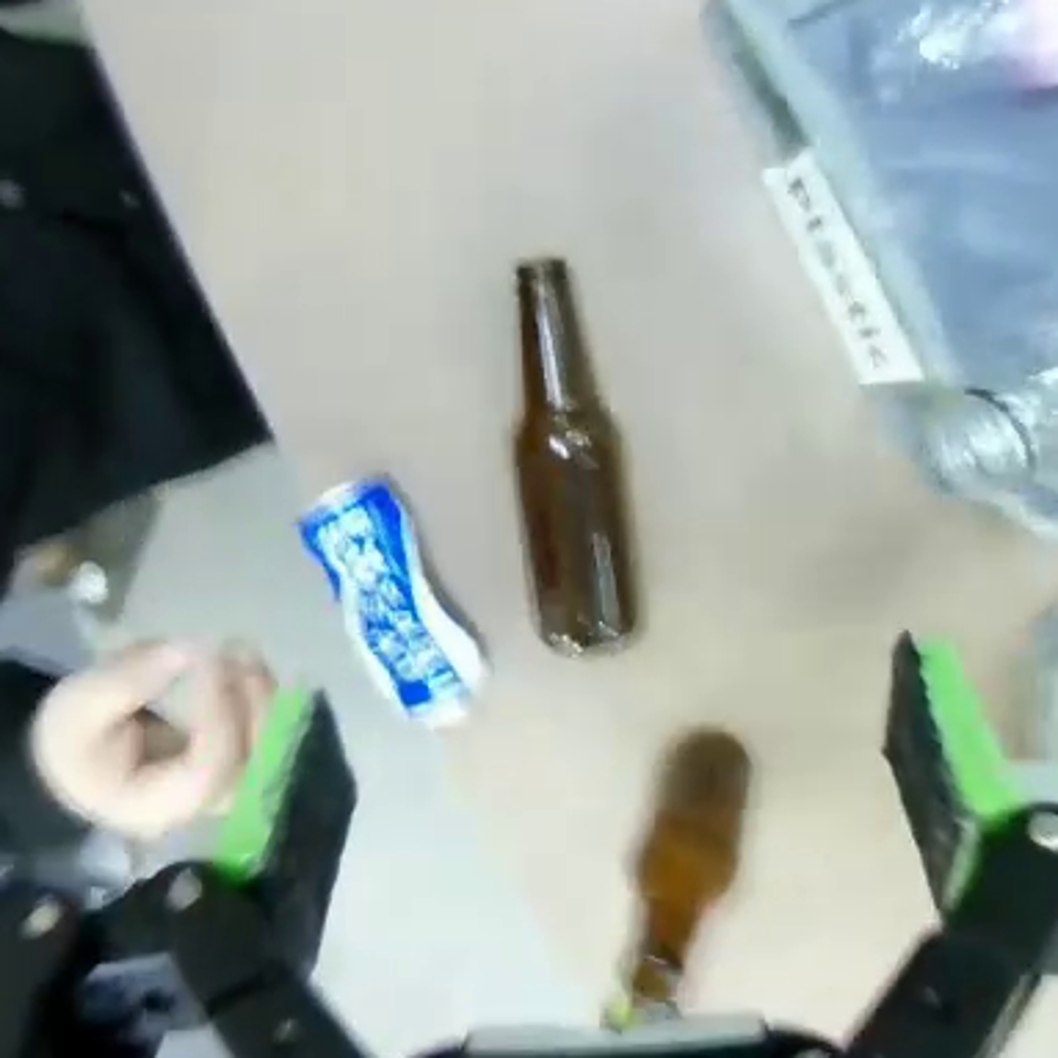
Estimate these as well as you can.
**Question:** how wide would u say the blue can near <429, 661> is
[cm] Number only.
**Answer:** 4.8

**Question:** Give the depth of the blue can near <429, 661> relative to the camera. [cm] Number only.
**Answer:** 50.6

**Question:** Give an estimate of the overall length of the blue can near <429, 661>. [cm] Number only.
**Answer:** 13.6

